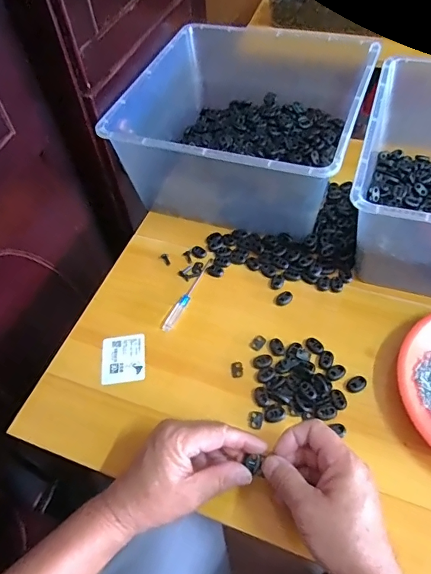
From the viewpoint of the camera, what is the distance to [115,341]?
20.63 inches

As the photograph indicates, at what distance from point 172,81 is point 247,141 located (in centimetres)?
14.5

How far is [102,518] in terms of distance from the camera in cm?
36.1

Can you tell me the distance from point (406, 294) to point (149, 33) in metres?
0.508

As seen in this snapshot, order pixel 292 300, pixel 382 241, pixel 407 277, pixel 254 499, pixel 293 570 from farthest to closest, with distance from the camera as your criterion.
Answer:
1. pixel 293 570
2. pixel 407 277
3. pixel 292 300
4. pixel 382 241
5. pixel 254 499

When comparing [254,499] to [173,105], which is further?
[173,105]

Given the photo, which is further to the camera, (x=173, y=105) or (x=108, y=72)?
(x=173, y=105)

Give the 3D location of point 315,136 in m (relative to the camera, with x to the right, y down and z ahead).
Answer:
(0.152, -0.227, 0.668)

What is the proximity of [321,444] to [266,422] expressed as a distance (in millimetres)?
87

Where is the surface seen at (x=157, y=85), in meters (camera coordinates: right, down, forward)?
(-0.085, -0.294, 0.644)

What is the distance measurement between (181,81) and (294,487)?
598 mm

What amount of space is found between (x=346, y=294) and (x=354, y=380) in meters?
0.114

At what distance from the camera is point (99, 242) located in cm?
67.2

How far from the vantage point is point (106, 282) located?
1.896 ft

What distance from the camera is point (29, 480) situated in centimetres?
70.0

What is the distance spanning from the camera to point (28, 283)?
56.9cm

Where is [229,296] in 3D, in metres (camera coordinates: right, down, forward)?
(0.017, 0.012, 0.550)

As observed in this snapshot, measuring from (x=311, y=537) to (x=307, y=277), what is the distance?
0.302m

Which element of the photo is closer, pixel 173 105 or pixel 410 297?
pixel 410 297

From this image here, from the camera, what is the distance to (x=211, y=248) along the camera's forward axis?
596 millimetres

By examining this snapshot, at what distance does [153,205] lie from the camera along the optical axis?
0.659 m

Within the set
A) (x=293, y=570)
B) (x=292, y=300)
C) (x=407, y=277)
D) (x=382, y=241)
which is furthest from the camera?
(x=293, y=570)

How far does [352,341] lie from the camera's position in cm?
50.3
